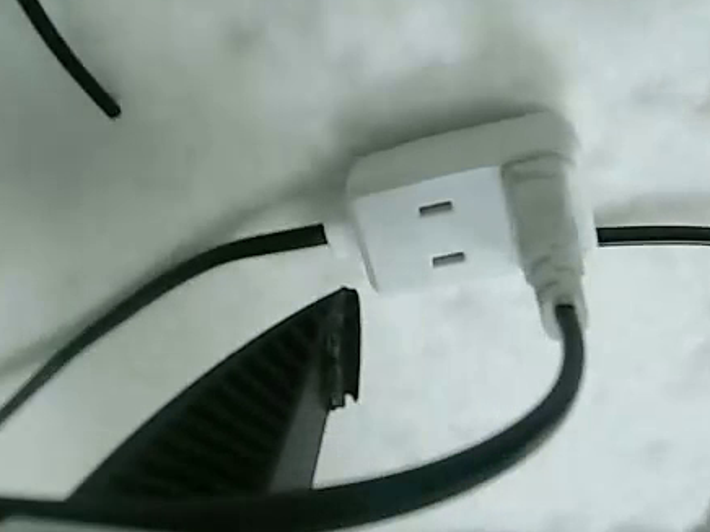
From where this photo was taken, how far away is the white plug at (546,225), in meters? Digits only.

0.141

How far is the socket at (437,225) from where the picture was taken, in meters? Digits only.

0.154

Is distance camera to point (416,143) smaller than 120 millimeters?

No

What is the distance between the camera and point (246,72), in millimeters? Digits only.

154

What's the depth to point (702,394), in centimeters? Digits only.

19.1

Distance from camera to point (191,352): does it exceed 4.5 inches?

Yes

